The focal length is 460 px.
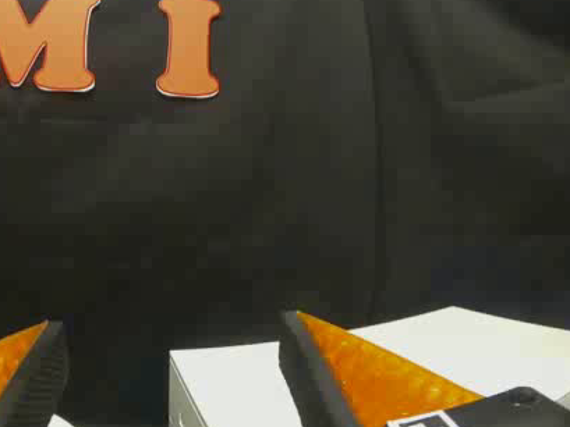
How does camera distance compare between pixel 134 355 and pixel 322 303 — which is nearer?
pixel 134 355

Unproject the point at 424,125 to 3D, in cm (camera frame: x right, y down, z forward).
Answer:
(39.5, -26.0, 121.0)

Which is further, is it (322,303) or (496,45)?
(322,303)

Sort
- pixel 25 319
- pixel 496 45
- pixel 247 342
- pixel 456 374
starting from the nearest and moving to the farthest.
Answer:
pixel 456 374
pixel 496 45
pixel 25 319
pixel 247 342

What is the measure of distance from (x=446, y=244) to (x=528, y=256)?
0.845ft

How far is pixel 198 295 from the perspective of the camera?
1.21 m

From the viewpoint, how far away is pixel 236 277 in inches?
48.63

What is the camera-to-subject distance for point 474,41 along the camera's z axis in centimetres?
103.1

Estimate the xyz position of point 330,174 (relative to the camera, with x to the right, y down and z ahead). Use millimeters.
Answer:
(132, -122, 1285)

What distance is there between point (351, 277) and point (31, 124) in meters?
1.02

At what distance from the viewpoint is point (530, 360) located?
0.53 m

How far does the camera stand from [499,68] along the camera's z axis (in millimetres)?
984

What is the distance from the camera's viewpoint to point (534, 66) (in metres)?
0.90

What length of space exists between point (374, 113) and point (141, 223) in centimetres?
75.5

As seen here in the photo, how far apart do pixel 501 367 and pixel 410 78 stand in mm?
969

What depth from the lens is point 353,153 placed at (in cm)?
130.1

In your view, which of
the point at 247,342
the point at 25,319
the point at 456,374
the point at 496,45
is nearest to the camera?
the point at 456,374

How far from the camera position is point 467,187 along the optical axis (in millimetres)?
1110

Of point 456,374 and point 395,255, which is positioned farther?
point 395,255

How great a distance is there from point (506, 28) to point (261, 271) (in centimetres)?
96.7

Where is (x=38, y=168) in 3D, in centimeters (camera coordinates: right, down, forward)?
(-62.6, -11.7, 104.0)

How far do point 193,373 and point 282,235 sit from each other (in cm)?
76.9

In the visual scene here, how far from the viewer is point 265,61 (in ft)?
3.93
